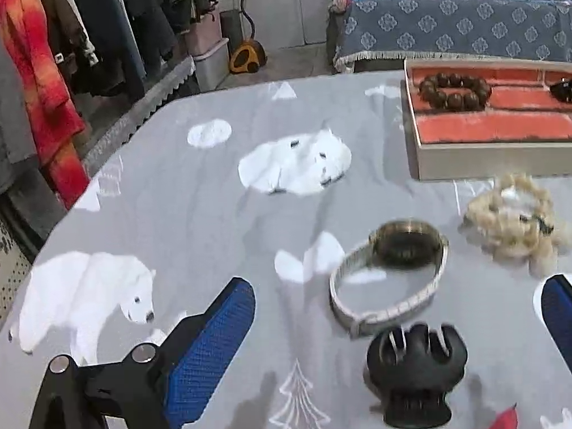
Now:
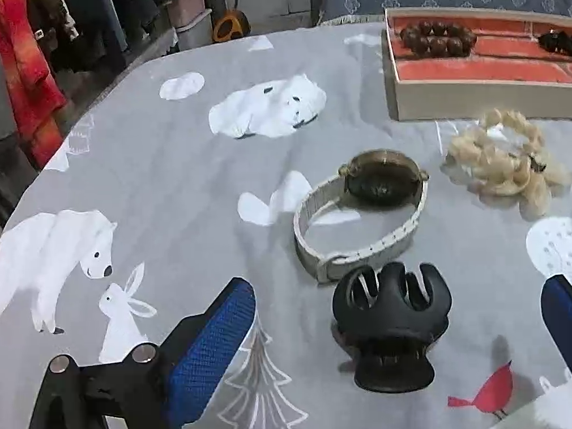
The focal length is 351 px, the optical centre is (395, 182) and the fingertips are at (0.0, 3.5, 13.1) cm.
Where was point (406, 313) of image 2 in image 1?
[429, 365]
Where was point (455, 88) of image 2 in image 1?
[471, 151]
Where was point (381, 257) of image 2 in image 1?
[407, 316]
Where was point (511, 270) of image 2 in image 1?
[519, 324]
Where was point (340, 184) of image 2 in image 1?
[369, 249]
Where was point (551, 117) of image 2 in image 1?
[561, 173]
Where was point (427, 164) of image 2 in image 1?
[447, 226]
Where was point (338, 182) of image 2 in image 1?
[368, 247]
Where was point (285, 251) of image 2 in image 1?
[321, 309]
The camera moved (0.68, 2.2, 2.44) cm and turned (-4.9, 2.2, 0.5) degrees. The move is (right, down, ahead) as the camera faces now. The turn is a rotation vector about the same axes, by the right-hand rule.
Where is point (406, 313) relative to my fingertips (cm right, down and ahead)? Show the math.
In image 1: (429, 365)
Lens distortion: too large to triangulate
Depth ≈ 12.2 cm
Right of the camera ≈ 0.4 cm
Down from the camera ≈ 4.8 cm
From the fingertips = (right, down, depth) − fingertips = (0.4, 4.8, 12.2) − (0.0, 3.5, 13.1) = (0.4, 1.3, -0.9) cm
If I closed now, would that point be between the fingertips? maybe
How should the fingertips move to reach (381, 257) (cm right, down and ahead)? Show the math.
In image 1: (407, 316)
Lens distortion: too large to triangulate
Depth ≈ 17.0 cm
Right of the camera = (x − centre x) × depth / focal length = (381 − 395) × 17.0 / 351 = -0.7 cm
Down from the camera = (y − centre y) × depth / focal length = (257 − 182) × 17.0 / 351 = 3.6 cm
From the fingertips = (right, down, depth) − fingertips = (-0.7, 3.6, 17.0) − (0.0, 3.5, 13.1) = (-0.7, 0.1, 3.9) cm
If I closed now, would that point be between the fingertips? no
